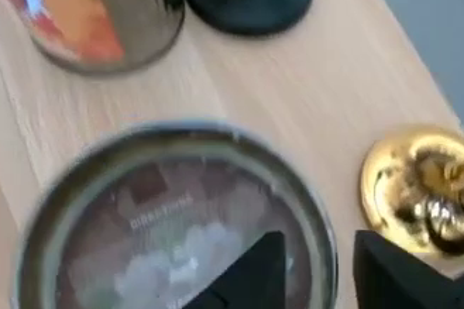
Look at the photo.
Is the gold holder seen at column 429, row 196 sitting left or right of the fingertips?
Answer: Hmm, right.
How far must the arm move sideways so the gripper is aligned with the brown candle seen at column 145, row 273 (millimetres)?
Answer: Close to 64 mm to the left.
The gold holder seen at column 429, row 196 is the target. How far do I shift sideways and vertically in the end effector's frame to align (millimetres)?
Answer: Shift 57 mm to the right and 25 mm down.
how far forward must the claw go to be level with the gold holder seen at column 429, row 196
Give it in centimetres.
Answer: 8.5 cm ahead.
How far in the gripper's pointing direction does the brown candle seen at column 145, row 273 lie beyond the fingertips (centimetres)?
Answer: 6.6 cm along the approach axis.
